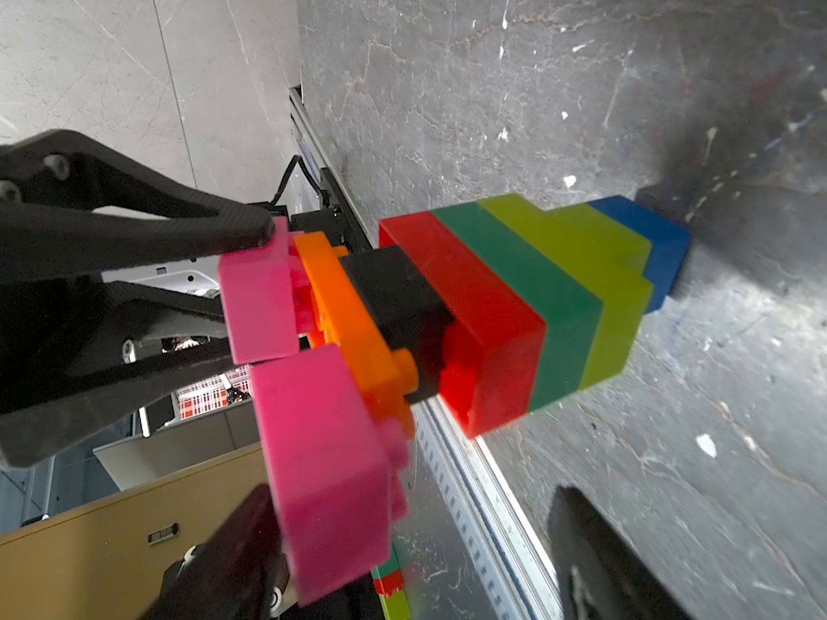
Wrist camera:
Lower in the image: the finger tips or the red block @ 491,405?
The finger tips.
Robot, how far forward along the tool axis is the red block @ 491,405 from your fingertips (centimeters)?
About 3.3 centimeters.
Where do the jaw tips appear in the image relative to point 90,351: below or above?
Below.
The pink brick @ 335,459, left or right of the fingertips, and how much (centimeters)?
Left 1.9 centimeters.
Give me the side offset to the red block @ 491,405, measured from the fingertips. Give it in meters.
Right 0.019 meters.
